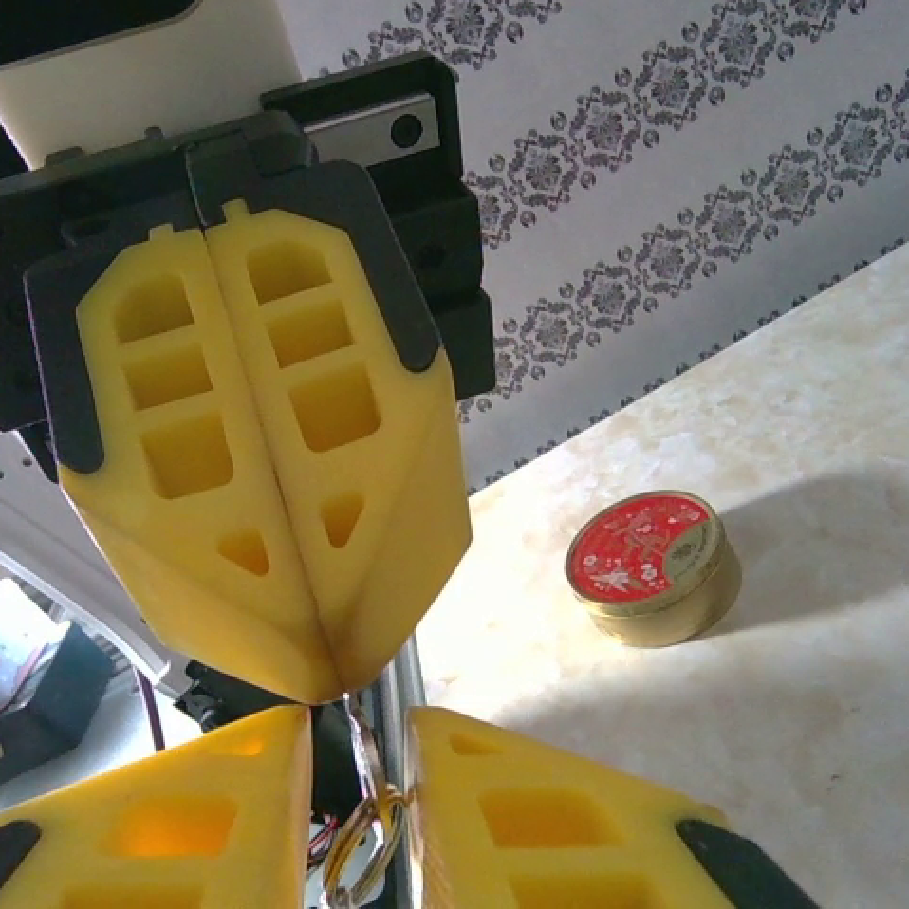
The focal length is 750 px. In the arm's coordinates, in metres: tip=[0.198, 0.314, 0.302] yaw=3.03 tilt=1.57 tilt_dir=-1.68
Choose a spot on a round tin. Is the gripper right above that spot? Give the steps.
Round tin: at (651, 566)
Going straight down, the gripper lands at: (360, 743)
Offset right in the picture ≈ 0.053 m
Offset up in the picture ≈ 0.304 m
Picture right, in the arm's axes = (cos(yaw), sin(yaw)) = (cos(3.03), sin(3.03)) = (-0.994, 0.111)
Picture up, in the arm's axes = (-sin(yaw), cos(yaw)) = (-0.111, -0.994)
Move = offset right × picture right + offset up × picture up = 0.053 × (-0.994, 0.111) + 0.304 × (-0.111, -0.994) = (-0.086, -0.296) m
Target = tip + move = (0.198, 0.314) + (-0.086, -0.296) = (0.112, 0.018) m
Distance to move = √((-0.086)² + (-0.296)²) = 0.308 m
Lined up (within 0.02 m)? 0.308 ≥ 0.02, so no
